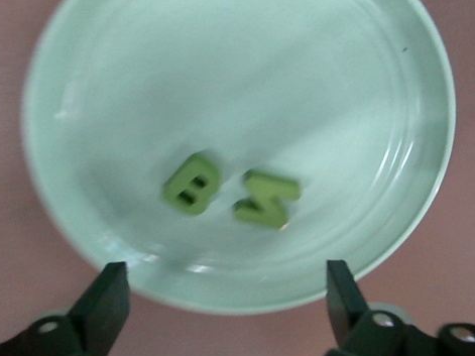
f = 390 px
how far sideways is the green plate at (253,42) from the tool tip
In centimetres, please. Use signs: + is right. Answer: 1.2
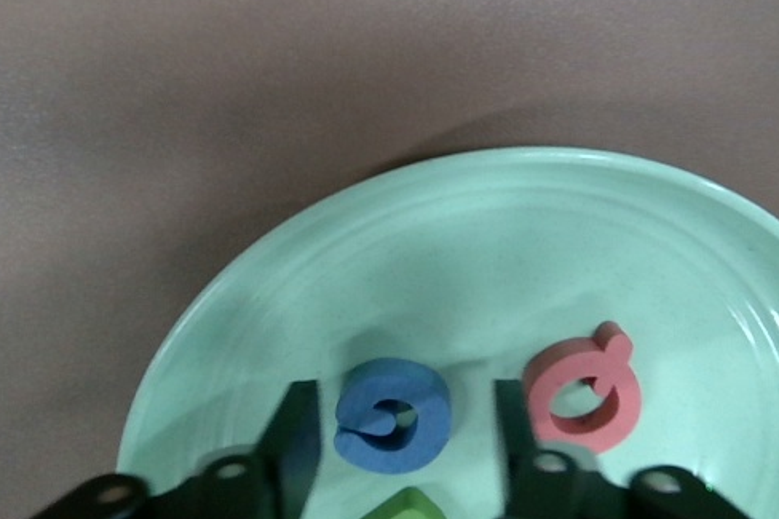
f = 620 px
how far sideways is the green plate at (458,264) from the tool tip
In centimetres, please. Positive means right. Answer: 1.4
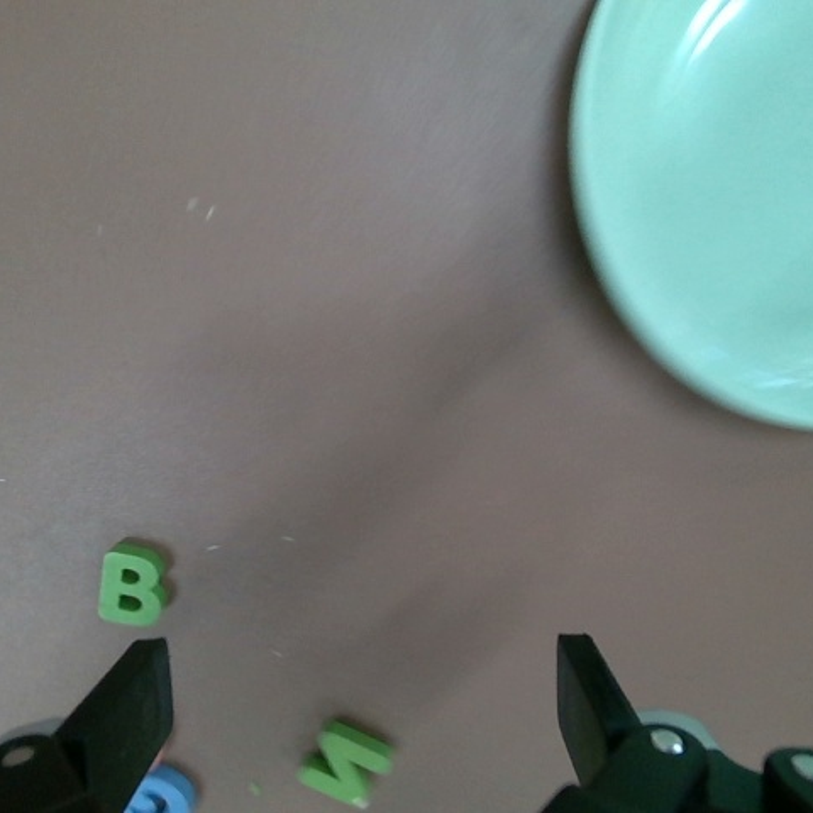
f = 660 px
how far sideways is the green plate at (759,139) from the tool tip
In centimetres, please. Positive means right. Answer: 13.2
